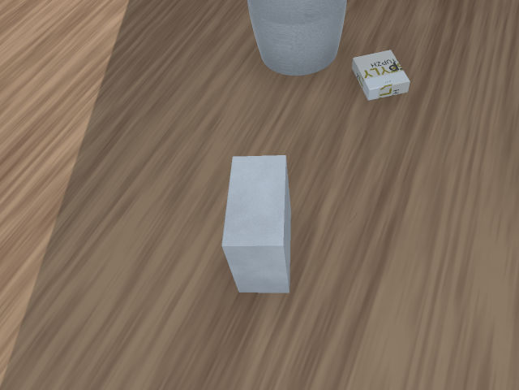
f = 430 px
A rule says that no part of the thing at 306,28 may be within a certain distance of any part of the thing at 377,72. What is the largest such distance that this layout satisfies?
23 millimeters.
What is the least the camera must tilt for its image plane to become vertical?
54 degrees.
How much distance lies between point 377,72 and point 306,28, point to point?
87 millimeters.
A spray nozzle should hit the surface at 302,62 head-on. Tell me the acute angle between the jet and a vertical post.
82 degrees.
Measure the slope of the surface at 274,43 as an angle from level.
84 degrees.
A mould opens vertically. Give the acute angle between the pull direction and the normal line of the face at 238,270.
90 degrees.
